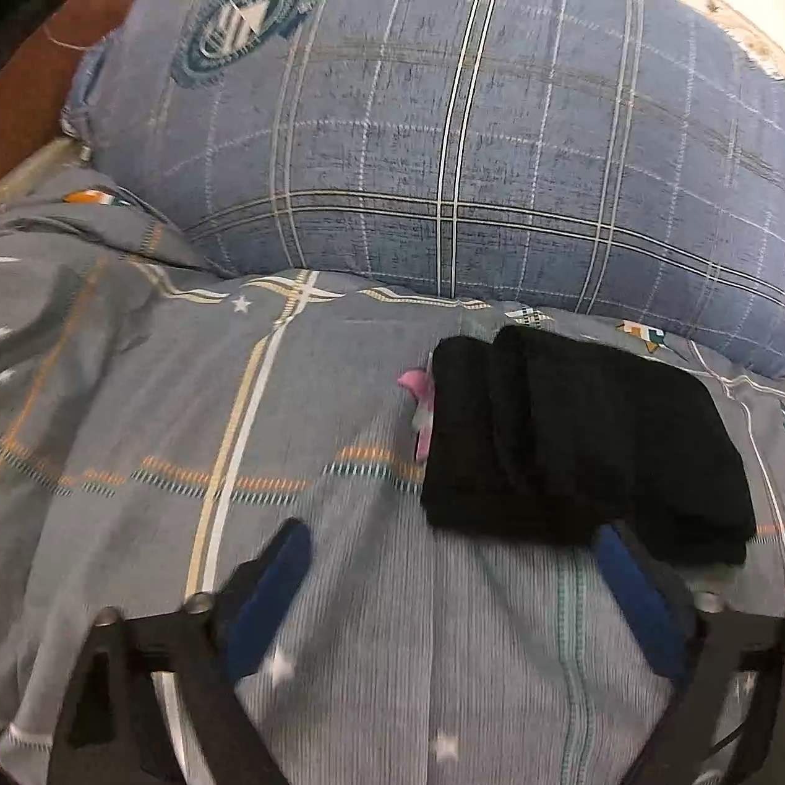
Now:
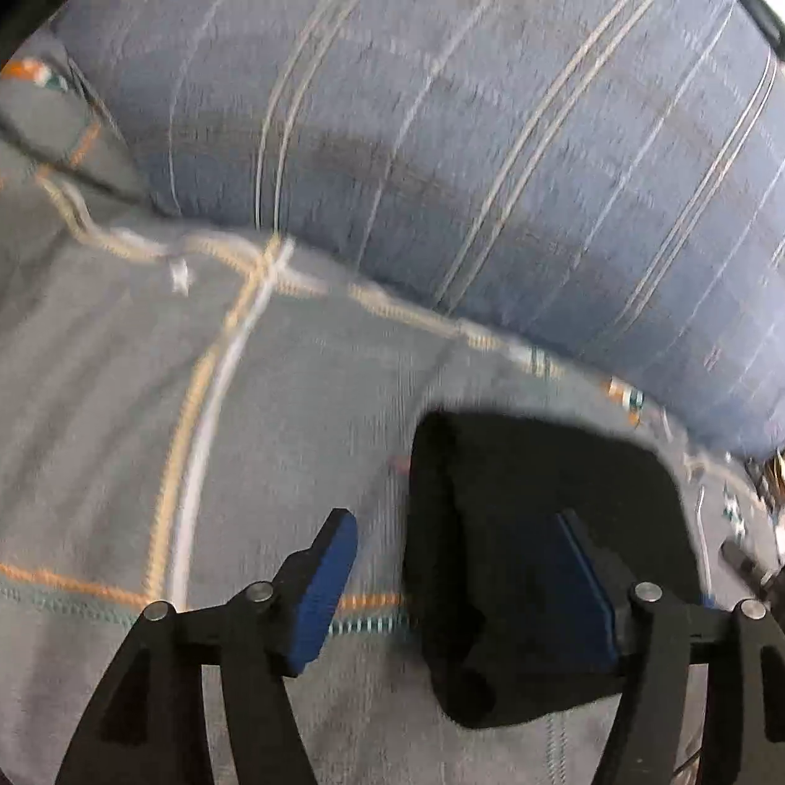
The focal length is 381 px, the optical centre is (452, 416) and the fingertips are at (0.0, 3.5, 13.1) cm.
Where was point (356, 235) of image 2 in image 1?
[360, 253]
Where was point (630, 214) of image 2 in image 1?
[559, 164]
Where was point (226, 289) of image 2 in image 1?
[273, 307]
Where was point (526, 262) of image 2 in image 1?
[489, 232]
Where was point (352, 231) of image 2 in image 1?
[355, 250]
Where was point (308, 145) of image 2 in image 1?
[304, 201]
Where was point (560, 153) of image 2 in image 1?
[477, 143]
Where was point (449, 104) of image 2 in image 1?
[383, 142]
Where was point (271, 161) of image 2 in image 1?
[284, 218]
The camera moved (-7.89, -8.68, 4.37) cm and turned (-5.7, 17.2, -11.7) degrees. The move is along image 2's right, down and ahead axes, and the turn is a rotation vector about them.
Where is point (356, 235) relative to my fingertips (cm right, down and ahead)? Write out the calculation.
Match in image 1: (360, 253)
Lens distortion: significant, but it mostly cancels in the depth
Without the rotation = (360, 253) rotated by (5.7, -17.2, 11.7) degrees = (265, 152)
Disparity in x = 265 - 356 = -91 px
Pixels from centre = 265 - 452 = -187 px
Depth = (focal length × move right - pixels from centre × move ahead) / disparity = (381 × (-7.89) - (-187) × 4.37) / (-91) = (-3006.09 - (-817.19)) / (-91) = -2188.9 / (-91) = 24.1 cm
Right of the camera ≈ -6.8 cm
Down from the camera ≈ -12.7 cm
Offset = (right, down, depth) - fingertips = (-6.8, -12.7, 24.1) - (0.0, 3.5, 13.1) = (-6.8, -16.2, 11.0) cm
Is that point where the fingertips would close? no
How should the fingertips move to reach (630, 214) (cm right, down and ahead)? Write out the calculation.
Match in image 1: (559, 164)
Lens distortion: significant, but it mostly cancels in the depth
Without the rotation = (559, 164) rotated by (5.7, -17.2, 11.7) degrees = (499, 139)
Disparity in x = 499 - 630 = -131 px
Pixels from centre = 499 - 452 = 47 px
Depth = (focal length × move right - pixels from centre × move ahead) / disparity = (381 × (-7.89) - 47 × 4.37) / (-131) = (-3006.09 - 205.39) / (-131) = -3211.48 / (-131) = 24.5 cm
Right of the camera ≈ 13.9 cm
Down from the camera ≈ -15.9 cm
Offset = (right, down, depth) - fingertips = (13.9, -15.9, 24.5) - (0.0, 3.5, 13.1) = (13.9, -19.4, 11.4) cm
Is that point where the fingertips would close? no
